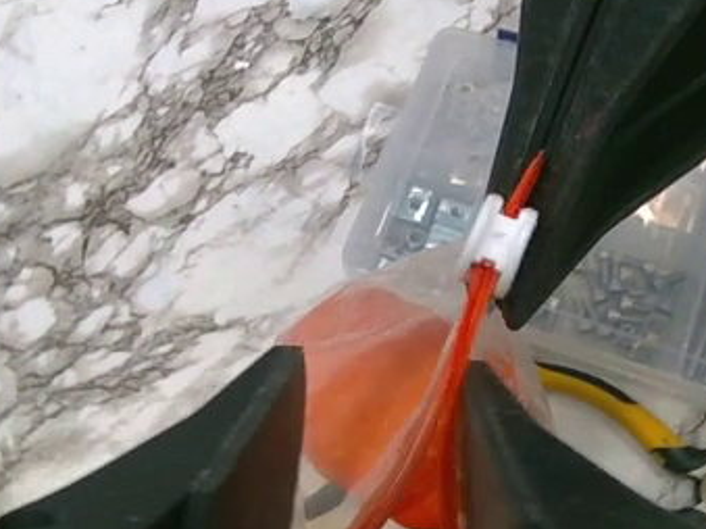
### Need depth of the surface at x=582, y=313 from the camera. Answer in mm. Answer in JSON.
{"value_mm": 377}

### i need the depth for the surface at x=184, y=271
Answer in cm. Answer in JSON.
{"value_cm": 41.6}

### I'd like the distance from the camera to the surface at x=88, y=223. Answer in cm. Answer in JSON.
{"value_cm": 43.3}

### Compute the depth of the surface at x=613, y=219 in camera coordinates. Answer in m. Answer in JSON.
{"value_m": 0.161}

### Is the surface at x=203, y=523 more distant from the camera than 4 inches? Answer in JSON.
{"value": false}

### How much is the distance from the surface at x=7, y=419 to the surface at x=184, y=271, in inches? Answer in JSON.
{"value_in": 4.3}

